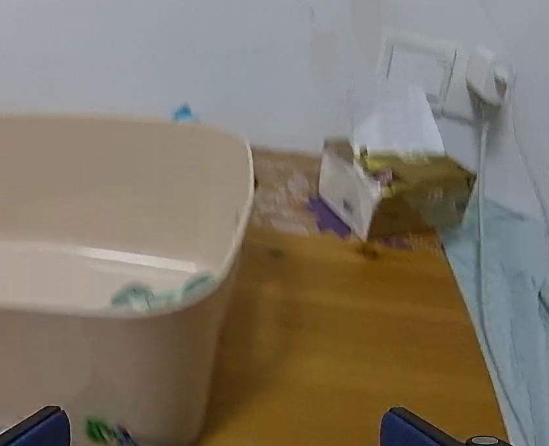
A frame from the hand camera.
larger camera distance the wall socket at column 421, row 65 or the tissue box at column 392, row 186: the wall socket
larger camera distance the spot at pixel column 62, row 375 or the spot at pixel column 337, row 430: the spot at pixel column 337, row 430
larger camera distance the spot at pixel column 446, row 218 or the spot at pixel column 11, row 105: the spot at pixel column 11, row 105
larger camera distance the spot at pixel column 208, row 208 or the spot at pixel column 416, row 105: the spot at pixel column 416, row 105
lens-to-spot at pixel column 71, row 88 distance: 23.2 inches
